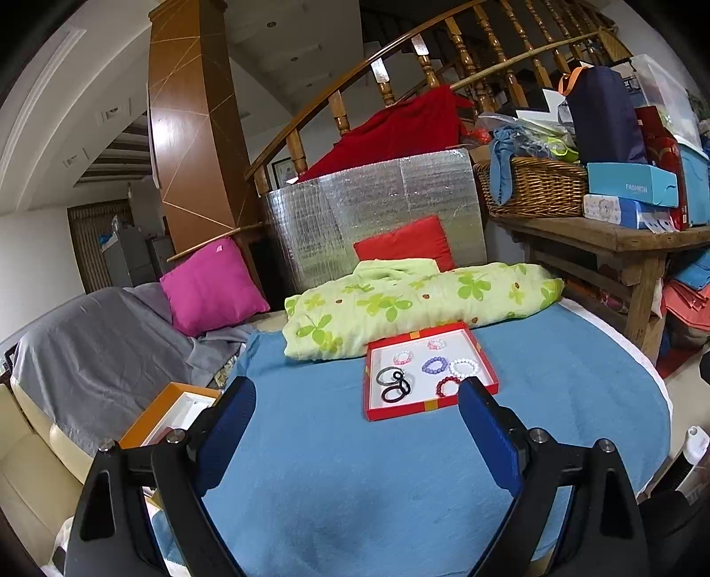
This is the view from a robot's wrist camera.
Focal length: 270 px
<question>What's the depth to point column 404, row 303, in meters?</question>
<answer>Around 0.691 meters.</answer>
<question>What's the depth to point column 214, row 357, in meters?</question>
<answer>Around 0.798 meters.</answer>
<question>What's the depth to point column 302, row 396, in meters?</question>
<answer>Around 0.635 meters.</answer>
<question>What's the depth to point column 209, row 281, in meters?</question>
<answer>Around 0.942 meters.</answer>
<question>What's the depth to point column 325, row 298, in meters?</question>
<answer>Around 0.830 meters.</answer>
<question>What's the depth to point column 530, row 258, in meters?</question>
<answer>Around 1.162 meters.</answer>
